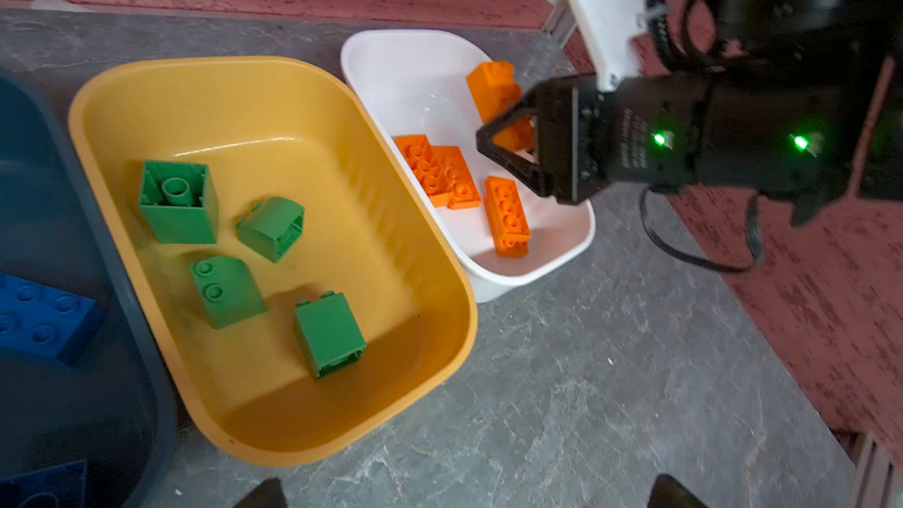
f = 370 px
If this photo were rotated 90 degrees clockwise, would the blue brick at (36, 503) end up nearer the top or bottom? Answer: top
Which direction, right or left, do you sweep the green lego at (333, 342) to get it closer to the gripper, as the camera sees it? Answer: right
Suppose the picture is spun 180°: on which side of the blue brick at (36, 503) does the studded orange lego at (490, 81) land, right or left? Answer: left
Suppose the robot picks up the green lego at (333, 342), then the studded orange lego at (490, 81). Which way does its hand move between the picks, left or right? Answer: right
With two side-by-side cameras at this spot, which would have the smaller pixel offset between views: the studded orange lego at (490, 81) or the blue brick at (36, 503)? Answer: the studded orange lego
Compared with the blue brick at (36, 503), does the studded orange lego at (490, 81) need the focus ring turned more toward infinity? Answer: yes
